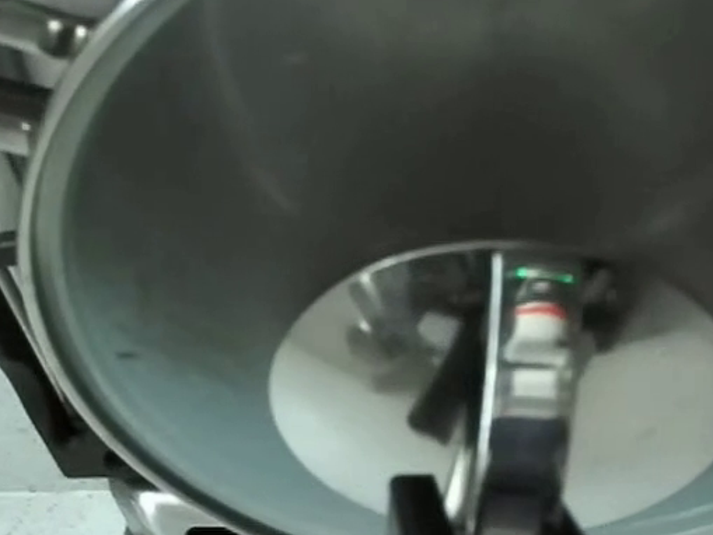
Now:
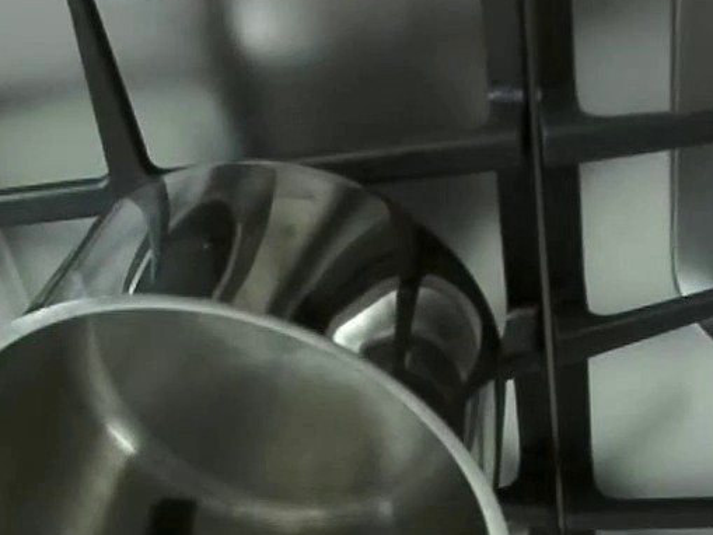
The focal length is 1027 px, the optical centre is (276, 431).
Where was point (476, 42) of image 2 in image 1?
out of view
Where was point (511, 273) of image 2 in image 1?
out of view
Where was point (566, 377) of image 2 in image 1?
out of view
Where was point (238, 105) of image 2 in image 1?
out of view
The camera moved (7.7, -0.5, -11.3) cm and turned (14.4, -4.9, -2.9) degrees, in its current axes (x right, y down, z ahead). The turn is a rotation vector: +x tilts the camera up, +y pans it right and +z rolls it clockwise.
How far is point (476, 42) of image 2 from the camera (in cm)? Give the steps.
Same point in image 1: out of view, so can't triangulate
Estimated depth ≈ 36.9 cm
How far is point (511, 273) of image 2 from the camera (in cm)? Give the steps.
Same point in image 1: out of view, so can't triangulate
Estimated depth ≈ 36.7 cm
